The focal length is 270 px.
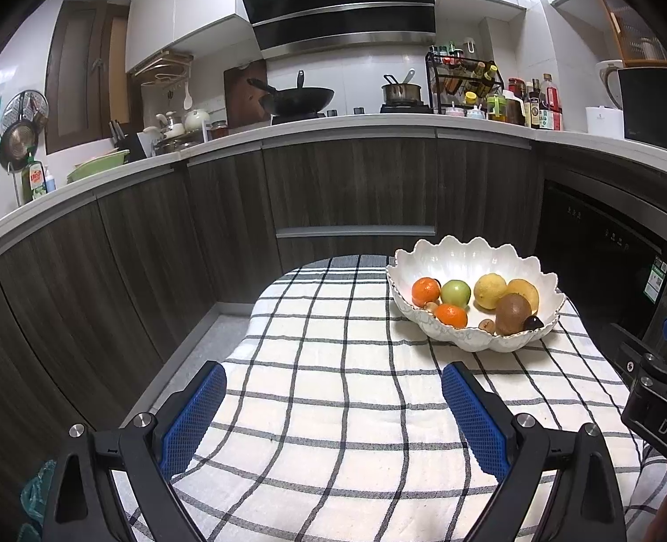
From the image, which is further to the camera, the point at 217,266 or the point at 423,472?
the point at 217,266

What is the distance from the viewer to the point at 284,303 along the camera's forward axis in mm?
470

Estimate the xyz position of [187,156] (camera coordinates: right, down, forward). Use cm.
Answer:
(-57.9, -46.5, 90.6)

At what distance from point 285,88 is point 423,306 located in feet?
4.62

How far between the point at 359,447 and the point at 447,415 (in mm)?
101

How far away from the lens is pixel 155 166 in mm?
790

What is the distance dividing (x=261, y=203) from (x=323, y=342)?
74.8 centimetres

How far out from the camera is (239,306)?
1241 millimetres

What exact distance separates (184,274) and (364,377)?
0.98 metres

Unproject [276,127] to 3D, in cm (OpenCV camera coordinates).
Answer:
(-19.0, -48.6, 81.3)

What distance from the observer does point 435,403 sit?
260 mm

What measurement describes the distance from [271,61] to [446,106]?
38.29 inches

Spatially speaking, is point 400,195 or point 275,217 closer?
point 400,195

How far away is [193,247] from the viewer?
108.3 centimetres

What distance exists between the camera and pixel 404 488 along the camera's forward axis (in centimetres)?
17.6

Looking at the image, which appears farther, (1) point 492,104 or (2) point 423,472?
(1) point 492,104

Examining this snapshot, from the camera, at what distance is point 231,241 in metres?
1.08

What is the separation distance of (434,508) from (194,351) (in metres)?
1.16

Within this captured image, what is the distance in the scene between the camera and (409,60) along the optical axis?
1.06 metres

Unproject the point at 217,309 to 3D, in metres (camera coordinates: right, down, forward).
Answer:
(-0.581, 0.189, 1.263)

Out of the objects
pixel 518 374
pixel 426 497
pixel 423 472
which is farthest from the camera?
pixel 518 374

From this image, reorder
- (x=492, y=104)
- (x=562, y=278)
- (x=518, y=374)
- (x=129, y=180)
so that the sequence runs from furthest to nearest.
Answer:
(x=492, y=104) → (x=129, y=180) → (x=562, y=278) → (x=518, y=374)

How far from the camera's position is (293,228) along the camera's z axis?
1008 mm
